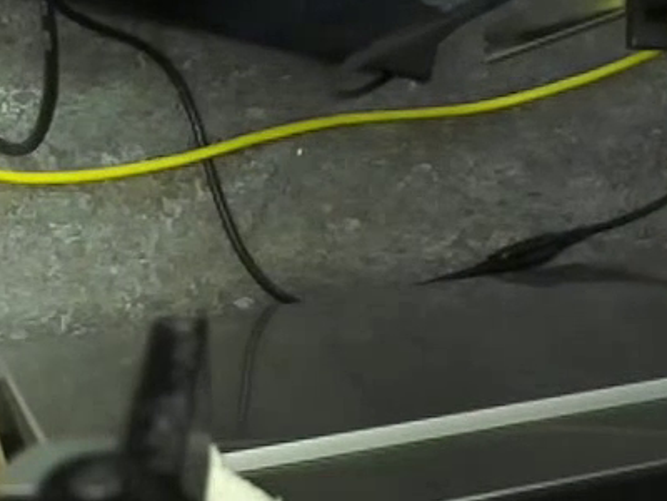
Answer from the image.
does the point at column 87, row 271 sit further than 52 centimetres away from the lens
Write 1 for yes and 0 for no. 1
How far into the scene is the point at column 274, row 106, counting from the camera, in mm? 1083
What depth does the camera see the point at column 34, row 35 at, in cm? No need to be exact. 102
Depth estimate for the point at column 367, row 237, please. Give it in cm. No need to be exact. 111
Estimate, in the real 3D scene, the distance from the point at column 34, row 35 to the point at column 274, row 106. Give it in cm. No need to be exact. 22
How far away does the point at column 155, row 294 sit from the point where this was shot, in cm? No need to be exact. 105
